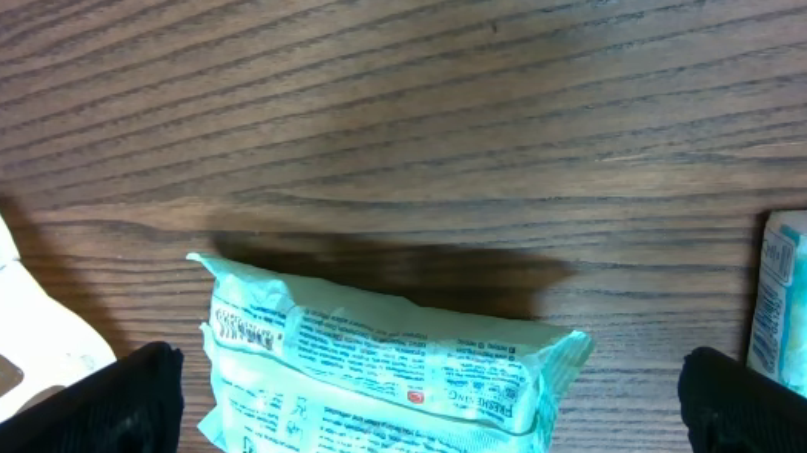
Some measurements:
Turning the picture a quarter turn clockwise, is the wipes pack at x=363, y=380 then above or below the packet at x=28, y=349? below
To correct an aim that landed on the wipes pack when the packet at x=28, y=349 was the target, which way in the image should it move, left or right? left
